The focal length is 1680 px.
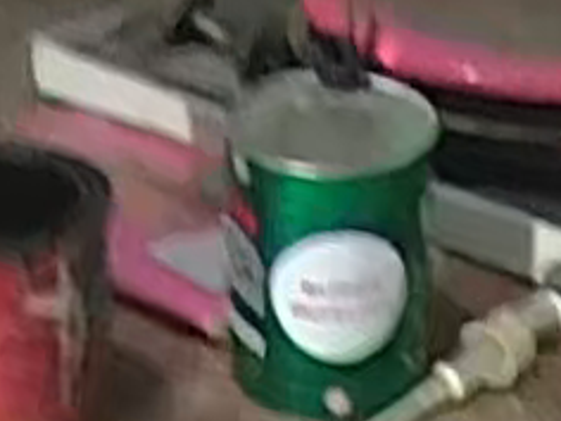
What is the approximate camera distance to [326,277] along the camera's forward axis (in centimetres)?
76.6

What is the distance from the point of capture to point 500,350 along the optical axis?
32.47 inches

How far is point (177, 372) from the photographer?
825 millimetres

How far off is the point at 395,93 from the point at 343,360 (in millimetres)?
128

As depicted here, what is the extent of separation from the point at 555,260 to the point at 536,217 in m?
0.030

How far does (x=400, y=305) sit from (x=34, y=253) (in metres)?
0.174

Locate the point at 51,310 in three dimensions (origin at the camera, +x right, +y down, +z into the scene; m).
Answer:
(-0.097, 0.042, 0.722)

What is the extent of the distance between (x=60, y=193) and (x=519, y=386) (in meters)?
0.251

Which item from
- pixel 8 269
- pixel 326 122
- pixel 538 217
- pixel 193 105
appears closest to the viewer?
pixel 8 269

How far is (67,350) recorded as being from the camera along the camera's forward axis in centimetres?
73.4

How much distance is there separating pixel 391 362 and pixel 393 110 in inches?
4.74

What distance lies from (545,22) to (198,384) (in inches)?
19.46

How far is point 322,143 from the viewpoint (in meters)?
0.805

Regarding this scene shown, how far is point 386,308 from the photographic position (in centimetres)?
77.6

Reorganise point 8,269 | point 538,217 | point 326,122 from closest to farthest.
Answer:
point 8,269 → point 326,122 → point 538,217

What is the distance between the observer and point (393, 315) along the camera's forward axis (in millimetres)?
780

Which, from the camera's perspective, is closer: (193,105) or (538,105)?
(538,105)

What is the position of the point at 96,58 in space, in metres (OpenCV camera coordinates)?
(-0.116, -0.096, 1.057)

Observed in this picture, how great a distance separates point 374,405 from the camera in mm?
811

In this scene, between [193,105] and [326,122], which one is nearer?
[326,122]

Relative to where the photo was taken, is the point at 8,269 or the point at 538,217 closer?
the point at 8,269

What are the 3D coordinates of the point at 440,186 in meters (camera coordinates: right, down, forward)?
(0.088, -0.013, 0.915)

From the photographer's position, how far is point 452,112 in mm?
922
